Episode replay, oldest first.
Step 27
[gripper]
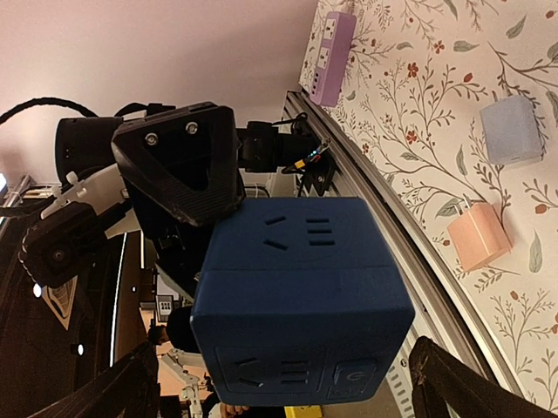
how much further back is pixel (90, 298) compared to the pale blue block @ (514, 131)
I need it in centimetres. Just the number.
350.3

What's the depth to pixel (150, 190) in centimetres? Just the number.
11.8

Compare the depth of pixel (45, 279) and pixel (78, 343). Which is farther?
pixel (78, 343)

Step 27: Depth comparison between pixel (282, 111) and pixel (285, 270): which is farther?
pixel (282, 111)

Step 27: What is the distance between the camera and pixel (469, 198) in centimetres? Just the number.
22.6

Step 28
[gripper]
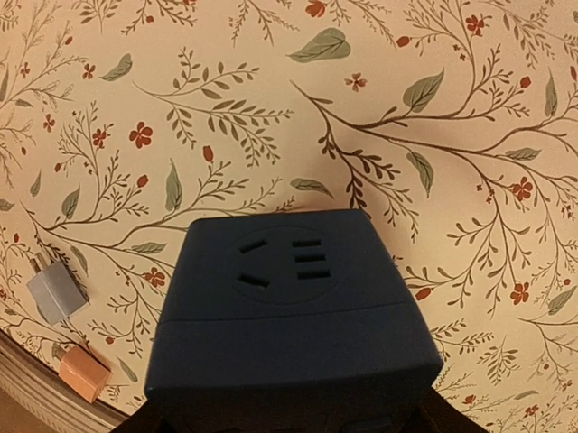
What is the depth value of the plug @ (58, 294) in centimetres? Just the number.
18.5

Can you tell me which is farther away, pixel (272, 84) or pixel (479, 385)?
pixel (479, 385)

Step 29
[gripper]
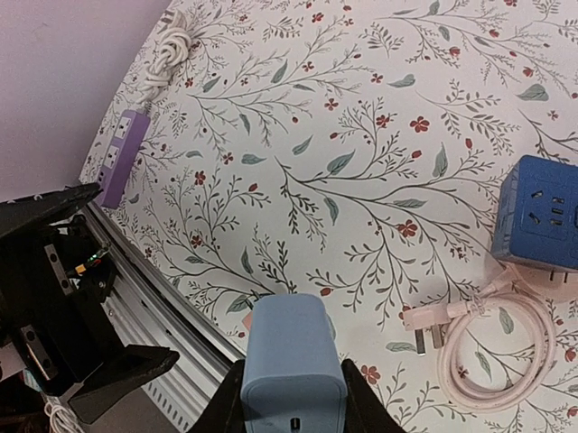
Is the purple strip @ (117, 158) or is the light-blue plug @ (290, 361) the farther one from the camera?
purple strip

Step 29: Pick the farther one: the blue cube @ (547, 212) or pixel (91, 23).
pixel (91, 23)

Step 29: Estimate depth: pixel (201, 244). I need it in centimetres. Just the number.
34.7

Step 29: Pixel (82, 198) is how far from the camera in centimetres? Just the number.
13.5

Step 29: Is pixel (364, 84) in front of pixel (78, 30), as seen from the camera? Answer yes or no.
yes

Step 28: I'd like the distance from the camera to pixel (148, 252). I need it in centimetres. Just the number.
19.3

